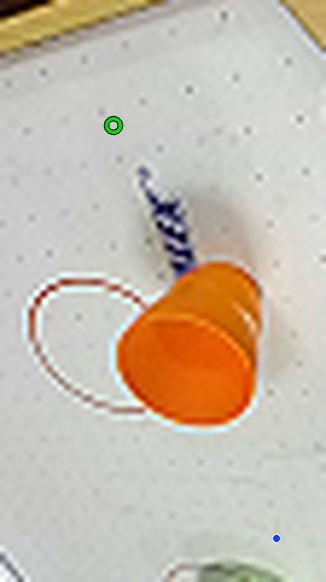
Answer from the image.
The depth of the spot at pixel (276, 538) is 18.5 inches.
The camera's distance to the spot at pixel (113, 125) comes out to 11.8 inches.
